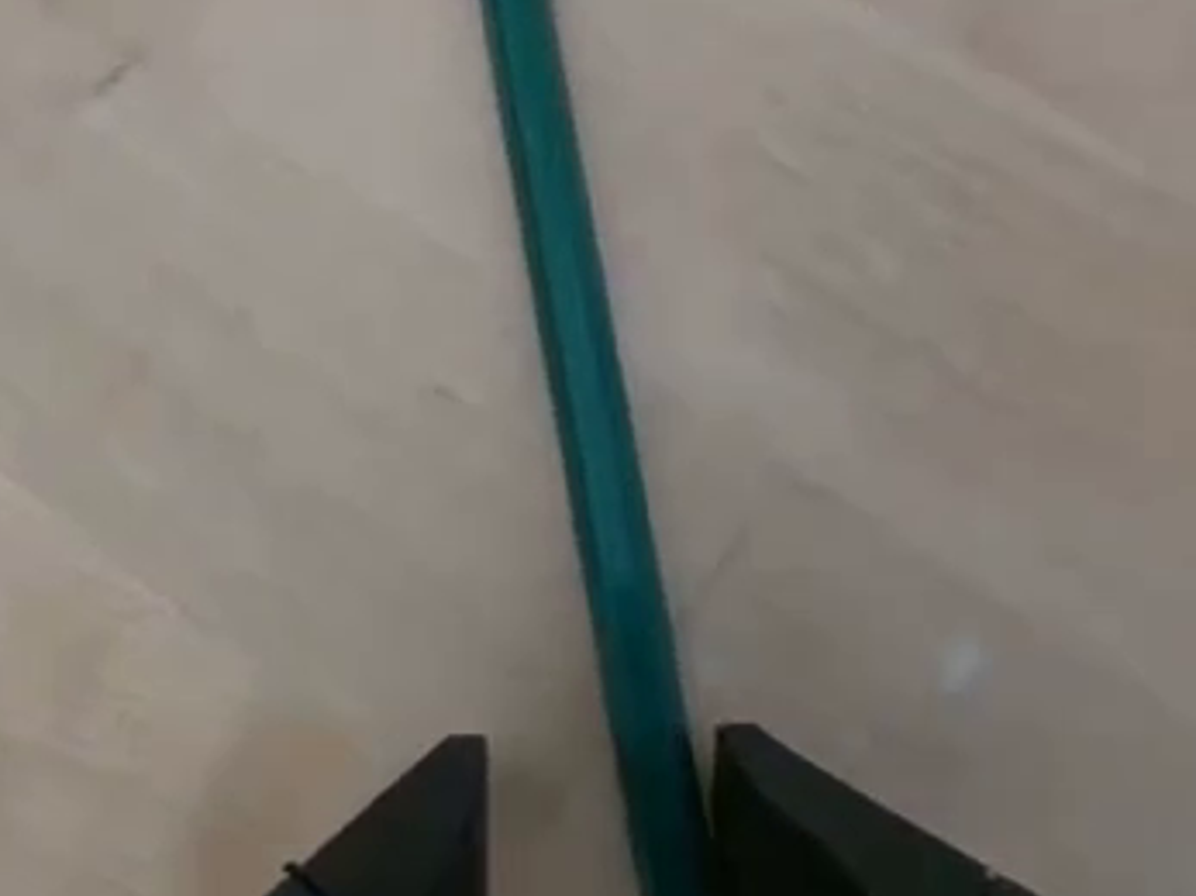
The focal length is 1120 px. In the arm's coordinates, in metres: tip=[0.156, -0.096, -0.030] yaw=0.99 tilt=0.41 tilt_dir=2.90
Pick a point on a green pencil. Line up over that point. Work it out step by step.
Green pencil: at (584, 446)
Where the gripper would land: (595, 775)
Gap right in the picture ≈ 0.000 m
Gap up in the picture ≈ 0.030 m
Picture right, in the arm's axes = (cos(yaw), sin(yaw)) = (cos(0.99), sin(0.99)) = (0.549, 0.836)
Picture up, in the arm's axes = (-sin(yaw), cos(yaw)) = (-0.836, 0.549)
Move = gap right · picture right + gap up · picture up = 0.000 · (0.549, 0.836) + 0.030 · (-0.836, 0.549) = (-0.025, 0.016) m
Target = tip + move = (0.156, -0.096) + (-0.025, 0.016) = (0.131, -0.080) m
Distance to move = √((-0.025)² + 0.016²) = 0.030 m
Lined up to begin with (within 0.02 m)? 0.030 ≥ 0.02, so no
